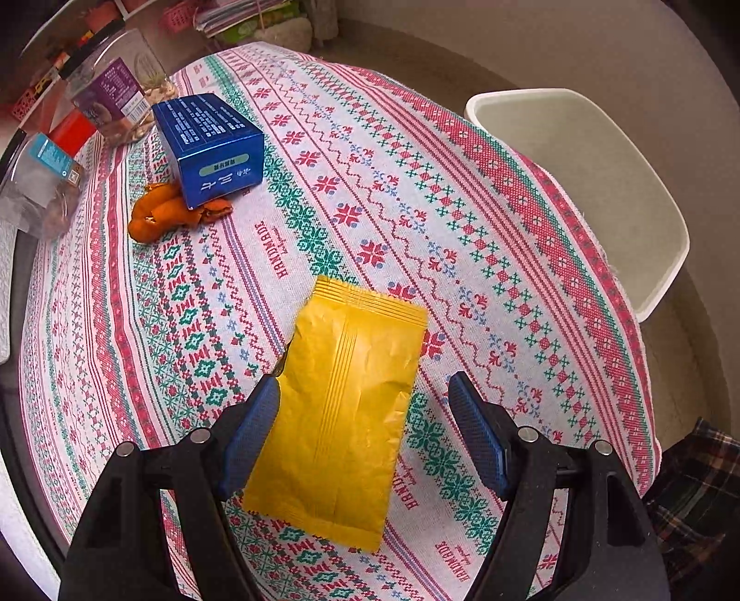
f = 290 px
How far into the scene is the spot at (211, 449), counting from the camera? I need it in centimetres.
about 6.8 cm
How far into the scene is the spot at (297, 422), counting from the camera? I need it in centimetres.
about 11.5 cm
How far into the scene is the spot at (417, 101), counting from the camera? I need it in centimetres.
about 17.3 cm
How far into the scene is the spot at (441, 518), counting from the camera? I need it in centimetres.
about 11.4 cm
